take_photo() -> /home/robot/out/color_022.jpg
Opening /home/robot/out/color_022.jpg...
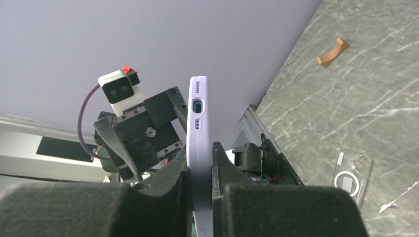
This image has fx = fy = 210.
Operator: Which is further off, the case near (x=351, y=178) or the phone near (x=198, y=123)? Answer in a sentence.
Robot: The farther one is the case.
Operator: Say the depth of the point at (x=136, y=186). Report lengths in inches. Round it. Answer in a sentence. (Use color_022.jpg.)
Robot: It's 3 inches away.
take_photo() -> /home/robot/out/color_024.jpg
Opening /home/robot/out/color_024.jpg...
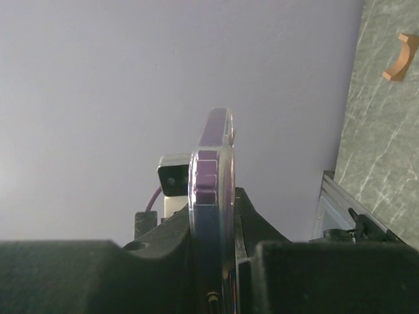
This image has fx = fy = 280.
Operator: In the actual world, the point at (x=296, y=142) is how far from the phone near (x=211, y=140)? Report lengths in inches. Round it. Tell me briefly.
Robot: 27 inches
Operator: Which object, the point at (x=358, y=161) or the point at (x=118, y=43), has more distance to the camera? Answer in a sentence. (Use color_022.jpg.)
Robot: The point at (x=118, y=43) is the farther one.
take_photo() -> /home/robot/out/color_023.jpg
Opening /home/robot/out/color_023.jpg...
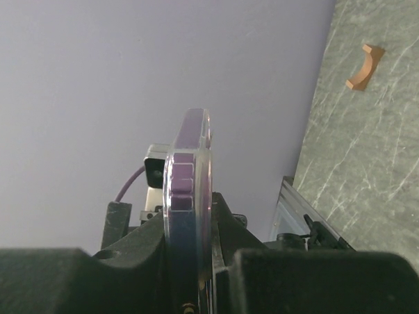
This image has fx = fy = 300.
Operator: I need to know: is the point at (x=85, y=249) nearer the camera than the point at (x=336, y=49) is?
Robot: No
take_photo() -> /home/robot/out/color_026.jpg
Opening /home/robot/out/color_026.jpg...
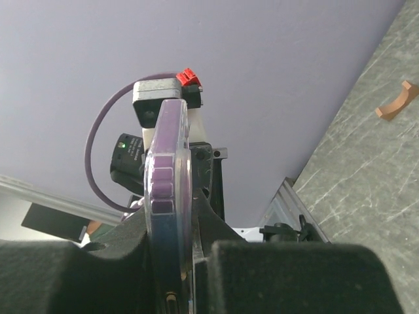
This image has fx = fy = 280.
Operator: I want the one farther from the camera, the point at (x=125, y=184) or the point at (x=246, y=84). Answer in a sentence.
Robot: The point at (x=246, y=84) sits farther back.
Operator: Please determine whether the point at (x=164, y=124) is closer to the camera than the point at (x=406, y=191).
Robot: Yes
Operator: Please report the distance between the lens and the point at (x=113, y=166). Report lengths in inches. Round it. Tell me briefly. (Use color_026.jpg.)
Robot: 13 inches, roughly.
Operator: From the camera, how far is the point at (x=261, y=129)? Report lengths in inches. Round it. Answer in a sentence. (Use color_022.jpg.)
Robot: Its depth is about 31 inches.
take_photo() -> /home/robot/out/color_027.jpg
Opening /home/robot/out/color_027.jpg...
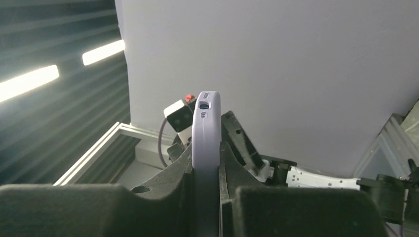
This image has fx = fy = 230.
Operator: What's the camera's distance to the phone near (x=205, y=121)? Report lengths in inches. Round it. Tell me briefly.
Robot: Depth: 4 inches.
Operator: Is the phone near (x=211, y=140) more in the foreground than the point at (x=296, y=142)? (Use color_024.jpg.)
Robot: Yes
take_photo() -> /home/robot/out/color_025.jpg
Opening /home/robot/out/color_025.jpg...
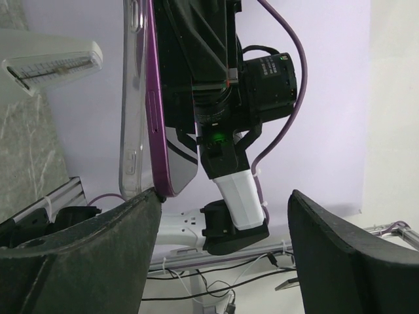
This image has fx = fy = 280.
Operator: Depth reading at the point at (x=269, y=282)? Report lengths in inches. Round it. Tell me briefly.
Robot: Maybe 42 inches.
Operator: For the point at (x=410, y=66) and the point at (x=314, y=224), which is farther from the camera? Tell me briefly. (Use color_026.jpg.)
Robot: The point at (x=314, y=224), I'd say.
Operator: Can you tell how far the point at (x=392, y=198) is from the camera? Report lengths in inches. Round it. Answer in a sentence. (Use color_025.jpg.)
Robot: It's roughly 38 inches from the lens.
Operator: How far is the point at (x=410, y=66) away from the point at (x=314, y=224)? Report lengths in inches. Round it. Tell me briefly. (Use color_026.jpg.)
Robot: 15 inches or so.
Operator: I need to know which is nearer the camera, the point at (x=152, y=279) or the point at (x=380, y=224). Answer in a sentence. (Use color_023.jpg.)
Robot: The point at (x=152, y=279) is nearer.
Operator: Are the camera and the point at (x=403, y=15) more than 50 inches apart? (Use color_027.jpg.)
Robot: No
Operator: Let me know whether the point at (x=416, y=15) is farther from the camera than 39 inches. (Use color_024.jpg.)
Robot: No
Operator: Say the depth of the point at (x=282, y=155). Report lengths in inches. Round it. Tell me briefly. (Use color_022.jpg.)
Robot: Roughly 26 inches from the viewpoint.
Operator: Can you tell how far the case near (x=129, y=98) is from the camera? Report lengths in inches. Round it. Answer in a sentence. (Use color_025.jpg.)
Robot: I'd say 5 inches.
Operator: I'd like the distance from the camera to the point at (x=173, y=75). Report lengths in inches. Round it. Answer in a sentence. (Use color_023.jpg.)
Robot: The depth is 27 inches.
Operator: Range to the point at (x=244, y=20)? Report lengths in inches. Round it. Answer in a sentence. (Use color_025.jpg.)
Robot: It's about 28 inches away.
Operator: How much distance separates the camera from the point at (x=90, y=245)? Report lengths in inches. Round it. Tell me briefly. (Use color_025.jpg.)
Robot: 3 inches, roughly.
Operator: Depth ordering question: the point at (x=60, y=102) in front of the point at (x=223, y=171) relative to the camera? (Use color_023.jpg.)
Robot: Yes
